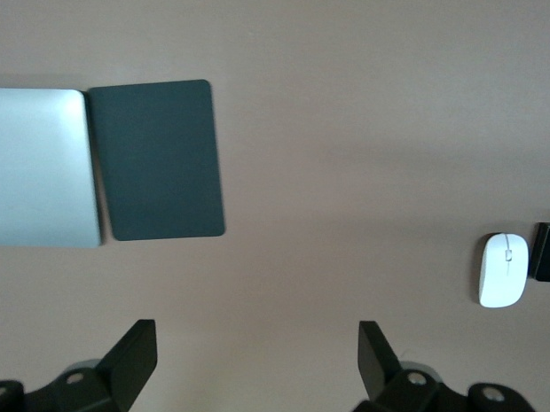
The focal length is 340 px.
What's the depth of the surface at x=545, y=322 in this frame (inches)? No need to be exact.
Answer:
20 in.
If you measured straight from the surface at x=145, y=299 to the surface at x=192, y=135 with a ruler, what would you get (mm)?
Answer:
252 mm.
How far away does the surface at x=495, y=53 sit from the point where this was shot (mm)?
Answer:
420 mm.
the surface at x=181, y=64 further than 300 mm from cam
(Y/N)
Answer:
Y.
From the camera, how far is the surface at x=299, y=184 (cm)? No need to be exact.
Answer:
46 cm.
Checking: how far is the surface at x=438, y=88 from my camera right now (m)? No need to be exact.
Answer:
0.43 m.
